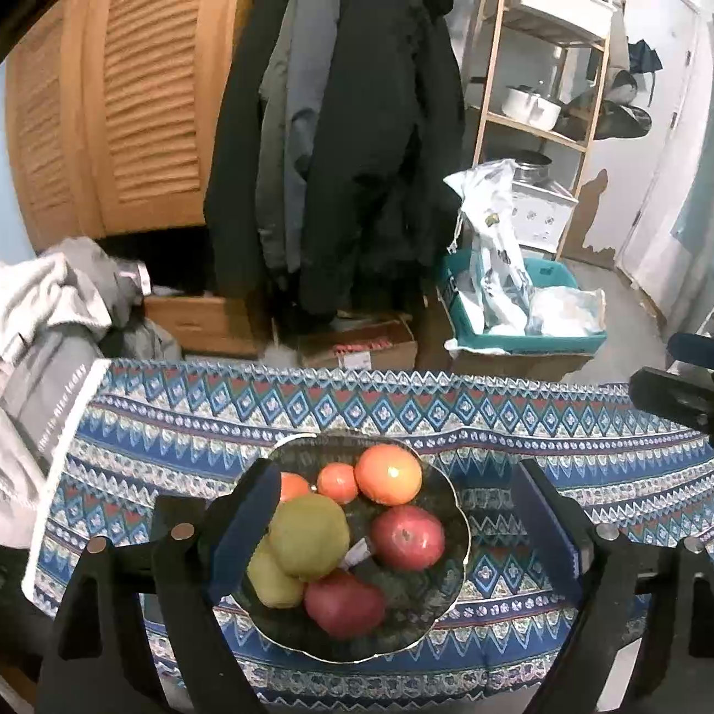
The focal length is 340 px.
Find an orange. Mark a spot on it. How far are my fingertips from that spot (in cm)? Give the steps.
Where the fingertips would meet: pixel (393, 458), depth ≈ 13.1 cm
Orange: pixel (388, 472), depth ≈ 31.2 cm
Ahead = object depth - fingertip depth = 31.2 - 13.1 = 18.1 cm
Right of the fingertips ≈ -0.5 cm
Down from the fingertips ≈ 6.2 cm
Distance = √(ahead² + right² + down²) = √(18.1² + (-0.5)² + 6.2²) = 19.1 cm
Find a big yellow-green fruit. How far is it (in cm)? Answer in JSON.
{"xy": [308, 531], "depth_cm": 23.2}
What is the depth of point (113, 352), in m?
0.58
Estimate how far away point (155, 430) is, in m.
0.36
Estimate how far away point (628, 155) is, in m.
1.16
